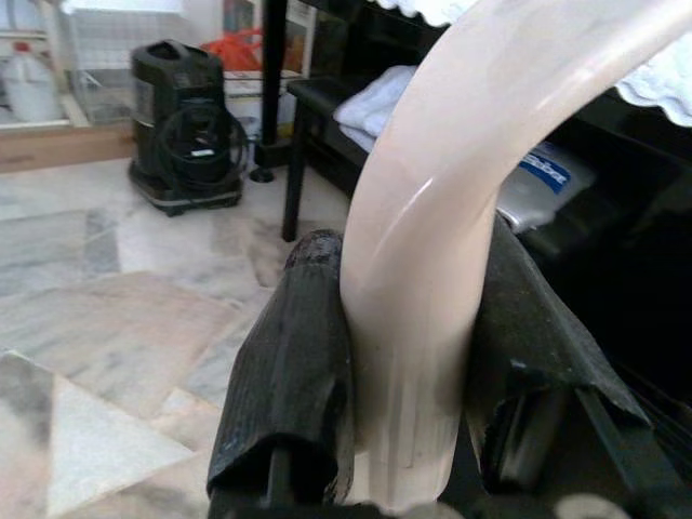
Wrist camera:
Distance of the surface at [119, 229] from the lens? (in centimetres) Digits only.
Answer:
114.0
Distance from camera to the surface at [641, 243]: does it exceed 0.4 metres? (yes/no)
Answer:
yes
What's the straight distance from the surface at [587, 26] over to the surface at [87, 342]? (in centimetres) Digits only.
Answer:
101.3
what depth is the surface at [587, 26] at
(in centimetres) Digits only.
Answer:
6.3
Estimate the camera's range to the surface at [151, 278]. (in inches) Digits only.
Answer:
40.4
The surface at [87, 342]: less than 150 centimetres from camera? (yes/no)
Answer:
yes
